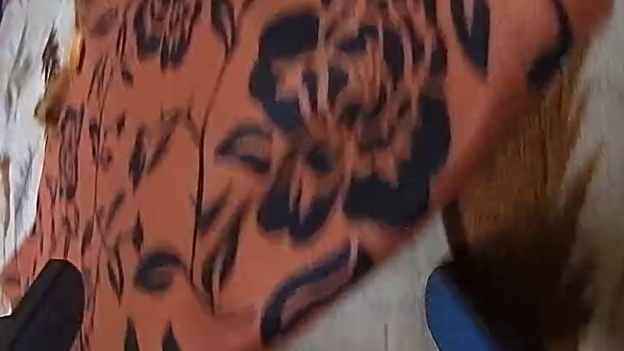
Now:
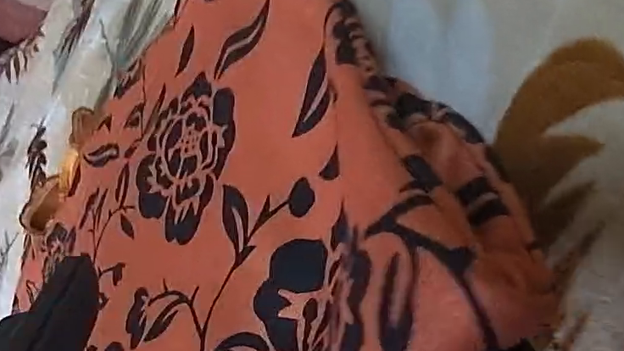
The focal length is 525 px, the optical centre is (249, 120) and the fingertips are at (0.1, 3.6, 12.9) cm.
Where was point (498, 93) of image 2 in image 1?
out of view
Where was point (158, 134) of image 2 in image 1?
out of view
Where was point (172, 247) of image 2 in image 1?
[167, 75]
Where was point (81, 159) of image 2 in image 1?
[86, 36]
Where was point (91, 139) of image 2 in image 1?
[93, 14]
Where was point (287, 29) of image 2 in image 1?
out of view
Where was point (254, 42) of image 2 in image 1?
out of view
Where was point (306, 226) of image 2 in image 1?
out of view
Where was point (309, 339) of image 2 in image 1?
[320, 102]
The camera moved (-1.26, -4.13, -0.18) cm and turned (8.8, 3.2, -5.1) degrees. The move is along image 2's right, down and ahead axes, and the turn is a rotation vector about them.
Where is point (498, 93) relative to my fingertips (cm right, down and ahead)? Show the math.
In image 1: out of view, so can't triangulate
Depth by eye ~ 13.1 cm
Right of the camera ~ 6.8 cm
Down from the camera ~ -0.7 cm
Offset = (right, down, depth) - fingertips = (6.8, -0.7, 13.1) - (0.1, 3.6, 12.9) = (6.7, -4.3, 0.2) cm
Would closing now pinch that exact spot? no
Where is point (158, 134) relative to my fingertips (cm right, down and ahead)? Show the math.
In image 1: out of view, so can't triangulate
Depth by eye ~ 24.4 cm
Right of the camera = (x - centre x) * depth / focal length = (158 - 249) * 24.4 / 525 = -4.2 cm
Down from the camera = (y - centre y) * depth / focal length = (134 - 120) * 24.4 / 525 = 0.7 cm
Offset = (right, down, depth) - fingertips = (-4.2, 0.7, 24.4) - (0.1, 3.6, 12.9) = (-4.3, -2.9, 11.5) cm
Would closing now pinch that exact spot? no
